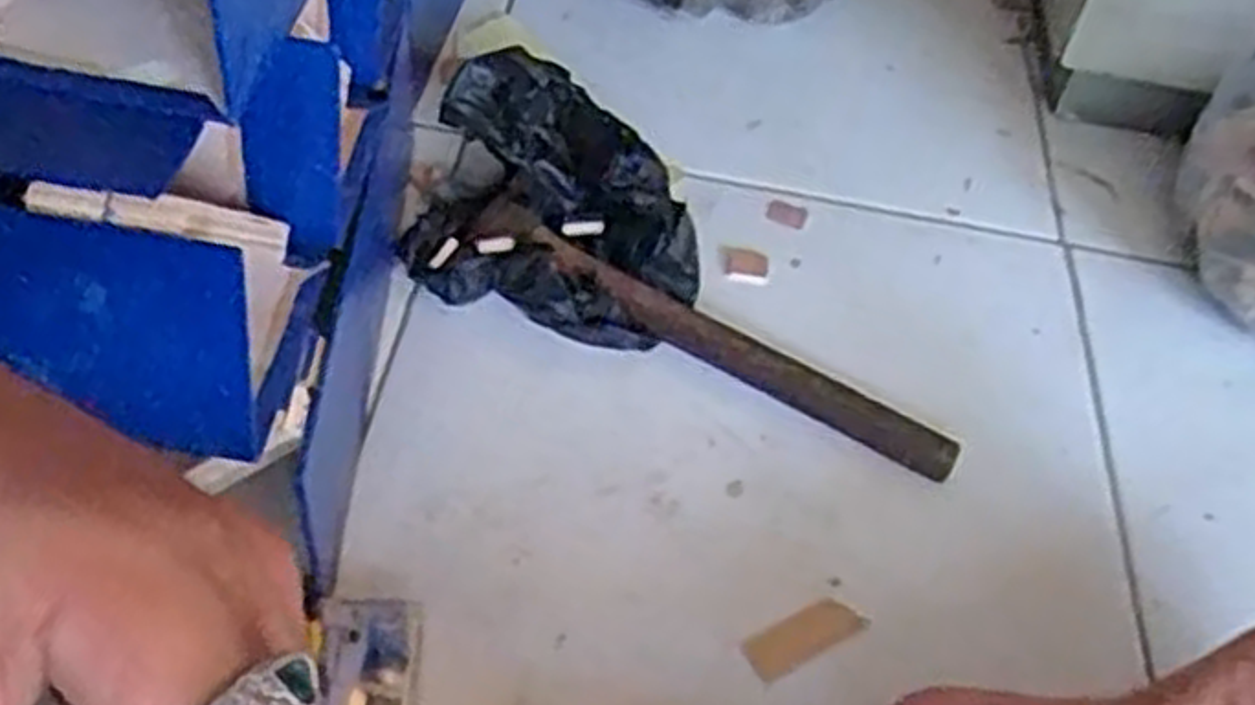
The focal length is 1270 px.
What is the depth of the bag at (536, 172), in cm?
75.2
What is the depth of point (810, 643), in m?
0.609
